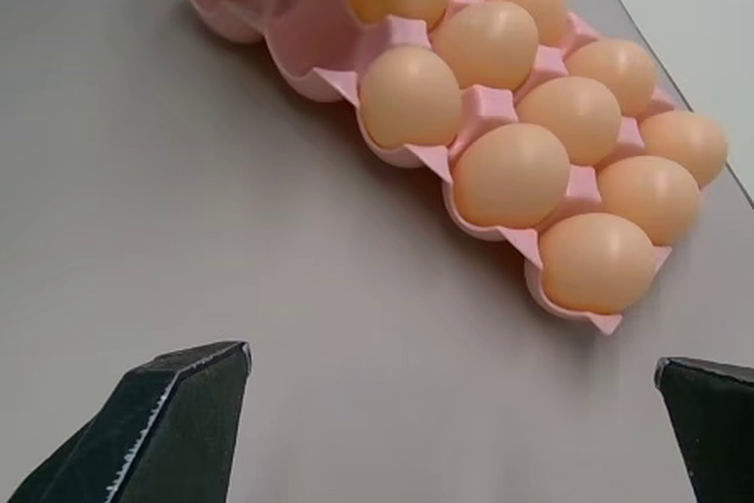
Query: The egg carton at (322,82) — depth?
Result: 24.5 cm
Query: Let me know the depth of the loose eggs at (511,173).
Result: 23.9 cm
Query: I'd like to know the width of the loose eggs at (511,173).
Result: 4.3 cm
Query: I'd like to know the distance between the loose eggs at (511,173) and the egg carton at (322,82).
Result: 7.8 cm
